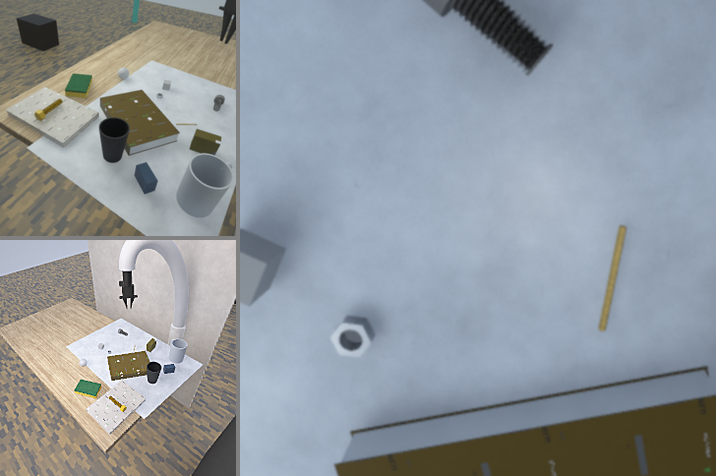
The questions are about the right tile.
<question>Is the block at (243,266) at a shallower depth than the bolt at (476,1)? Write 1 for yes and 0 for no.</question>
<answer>0</answer>
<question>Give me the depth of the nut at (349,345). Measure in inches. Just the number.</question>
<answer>13.8</answer>
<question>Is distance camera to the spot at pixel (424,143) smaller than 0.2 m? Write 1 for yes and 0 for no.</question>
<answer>0</answer>
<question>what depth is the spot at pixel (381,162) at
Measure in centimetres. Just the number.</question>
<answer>32.6</answer>
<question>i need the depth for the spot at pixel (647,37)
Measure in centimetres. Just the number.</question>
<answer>29.6</answer>
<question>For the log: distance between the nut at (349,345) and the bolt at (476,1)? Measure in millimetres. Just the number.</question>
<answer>195</answer>
